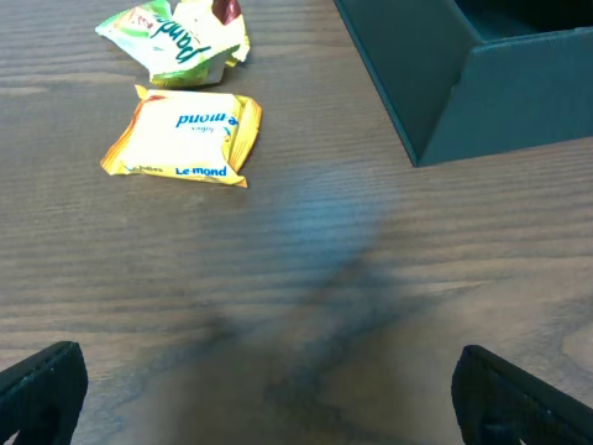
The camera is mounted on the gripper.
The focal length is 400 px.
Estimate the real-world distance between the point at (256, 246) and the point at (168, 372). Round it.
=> Approx. 7 cm
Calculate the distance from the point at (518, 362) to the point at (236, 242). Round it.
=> Approx. 14 cm
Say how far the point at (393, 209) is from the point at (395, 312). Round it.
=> Approx. 6 cm
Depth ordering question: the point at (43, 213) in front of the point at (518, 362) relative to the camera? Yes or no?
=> No
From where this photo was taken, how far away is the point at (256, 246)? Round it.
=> Approx. 21 cm
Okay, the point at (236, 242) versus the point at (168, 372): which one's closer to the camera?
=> The point at (168, 372)
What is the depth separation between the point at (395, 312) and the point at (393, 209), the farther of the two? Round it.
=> Approx. 3 cm
